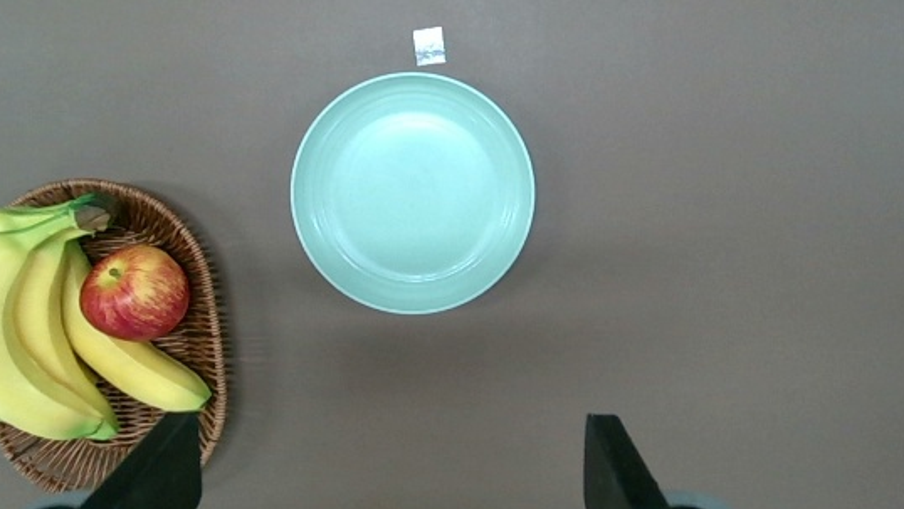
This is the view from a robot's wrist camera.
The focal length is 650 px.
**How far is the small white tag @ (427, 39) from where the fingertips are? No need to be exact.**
The distance separating the small white tag @ (427, 39) from the fingertips is 42 centimeters.

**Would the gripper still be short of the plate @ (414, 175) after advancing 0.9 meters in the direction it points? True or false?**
False.

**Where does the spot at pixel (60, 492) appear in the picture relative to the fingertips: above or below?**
In the picture, the spot at pixel (60, 492) is below the fingertips.

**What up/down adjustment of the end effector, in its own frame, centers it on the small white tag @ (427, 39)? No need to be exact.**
The up/down move of the end effector in its own frame that lines it up with the small white tag @ (427, 39) is 15 centimeters up.

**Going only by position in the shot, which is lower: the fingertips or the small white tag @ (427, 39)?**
The fingertips are lower in the shot.

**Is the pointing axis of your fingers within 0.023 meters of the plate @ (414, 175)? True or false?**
False.

